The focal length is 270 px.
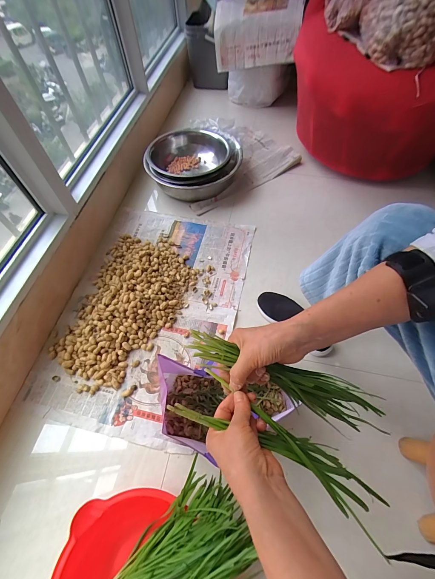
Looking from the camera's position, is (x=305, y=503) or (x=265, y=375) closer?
(x=265, y=375)

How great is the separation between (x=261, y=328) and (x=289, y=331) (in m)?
0.04

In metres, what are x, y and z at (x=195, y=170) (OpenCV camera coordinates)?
(-0.093, -0.504, 1.143)

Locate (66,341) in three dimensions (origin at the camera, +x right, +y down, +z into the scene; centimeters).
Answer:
(-44.0, 15.2, 78.8)

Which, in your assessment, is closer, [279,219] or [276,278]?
[276,278]

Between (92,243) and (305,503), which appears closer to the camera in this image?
(305,503)

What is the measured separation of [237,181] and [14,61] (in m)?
0.77

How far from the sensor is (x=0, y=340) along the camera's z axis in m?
0.69

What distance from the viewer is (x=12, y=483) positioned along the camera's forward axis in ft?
2.12

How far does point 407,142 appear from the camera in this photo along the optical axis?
91.3 centimetres

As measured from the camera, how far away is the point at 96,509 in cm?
54.8

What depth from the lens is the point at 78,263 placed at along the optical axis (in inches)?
35.85

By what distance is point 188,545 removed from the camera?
0.51 metres

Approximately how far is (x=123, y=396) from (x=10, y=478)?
1.019 ft

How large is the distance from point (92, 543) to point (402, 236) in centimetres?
77.5

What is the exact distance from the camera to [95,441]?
67.5 cm

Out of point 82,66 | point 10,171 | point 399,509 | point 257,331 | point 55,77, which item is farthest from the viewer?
point 82,66

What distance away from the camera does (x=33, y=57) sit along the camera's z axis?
786 mm

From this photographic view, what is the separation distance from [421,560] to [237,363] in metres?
0.37

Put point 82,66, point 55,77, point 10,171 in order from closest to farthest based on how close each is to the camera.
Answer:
point 10,171 < point 55,77 < point 82,66

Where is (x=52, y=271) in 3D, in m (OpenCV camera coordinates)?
(-0.507, -0.056, 0.832)

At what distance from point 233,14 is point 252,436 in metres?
1.65

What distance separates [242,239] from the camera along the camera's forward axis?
984mm
